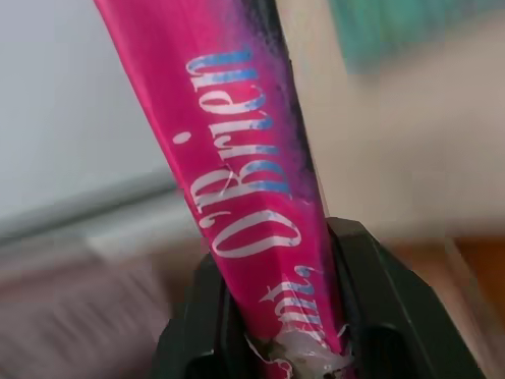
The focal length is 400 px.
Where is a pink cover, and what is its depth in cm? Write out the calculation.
Position in the image: (205, 60)
Edges: (184, 194), (306, 142)
Size in the image = sqrt((306 - 184)**2 + (194 - 142)**2) = 133 px
Real size ~ 2.0 cm
Distance = focal length * real size / size in the image = 400 * 2.0 / 133 = 6.0 cm
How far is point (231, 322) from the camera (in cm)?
6.8
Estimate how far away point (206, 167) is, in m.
0.06
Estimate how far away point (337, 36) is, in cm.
43.4
